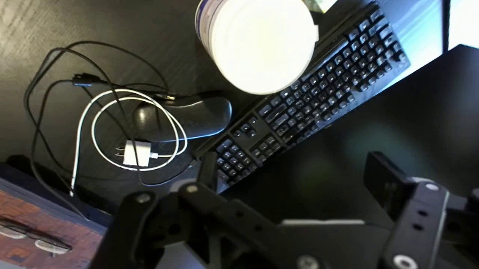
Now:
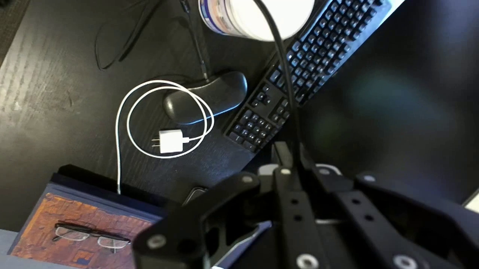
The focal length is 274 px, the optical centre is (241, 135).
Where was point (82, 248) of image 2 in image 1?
[17, 246]
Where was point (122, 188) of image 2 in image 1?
[76, 190]
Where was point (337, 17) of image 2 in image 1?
[347, 64]
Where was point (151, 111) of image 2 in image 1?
[121, 119]
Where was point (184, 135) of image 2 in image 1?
[153, 150]
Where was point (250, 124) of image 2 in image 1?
[227, 154]
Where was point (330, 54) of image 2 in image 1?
[331, 101]
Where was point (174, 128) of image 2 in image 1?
[144, 141]
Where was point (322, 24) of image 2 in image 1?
[328, 68]
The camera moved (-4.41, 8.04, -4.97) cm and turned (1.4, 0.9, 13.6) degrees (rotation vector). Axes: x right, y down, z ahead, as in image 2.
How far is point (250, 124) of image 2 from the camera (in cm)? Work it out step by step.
Same point in image 1: (227, 154)
Lens distortion: small
Without the rotation = (227, 154) rotated by (-1.4, -0.9, -13.6) degrees = (228, 164)
Parallax in y = 164 - 124 = 40 px
Pixels from centre = 164 - 135 = 29 px
Depth = (focal length × move down - pixels from centre × move ahead) / parallax = (274 × 8.04 - 29 × (-4.97)) / 40 = (2202.96 - (-144.13)) / 40 = 2347.09 / 40 = 58.7 cm
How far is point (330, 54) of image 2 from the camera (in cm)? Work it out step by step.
Same point in image 1: (331, 101)
Lens distortion: small
Without the rotation = (331, 101) rotated by (-1.4, -0.9, -13.6) degrees = (316, 88)
Parallax in y = 88 - 54 = 34 px
Pixels from centre = 88 - 135 = -47 px
Depth = (focal length × move down - pixels from centre × move ahead) / parallax = (274 × 8.04 - (-47) × (-4.97)) / 34 = (2202.96 - 233.59) / 34 = 1969.37 / 34 = 57.9 cm
